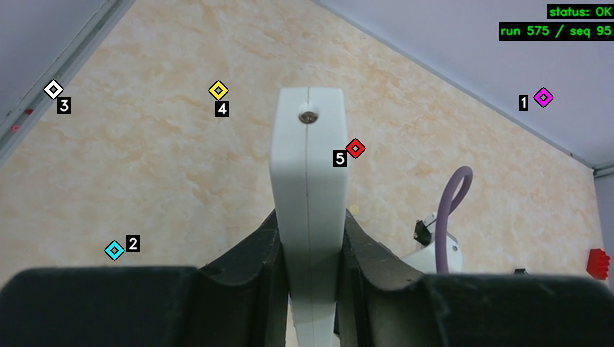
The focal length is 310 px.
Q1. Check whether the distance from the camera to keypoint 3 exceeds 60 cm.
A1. no

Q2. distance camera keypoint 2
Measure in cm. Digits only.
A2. 36.6

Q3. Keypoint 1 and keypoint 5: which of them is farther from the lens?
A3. keypoint 1

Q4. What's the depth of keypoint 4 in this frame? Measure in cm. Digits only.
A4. 48.4

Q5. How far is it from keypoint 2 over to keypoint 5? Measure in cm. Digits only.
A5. 38.5

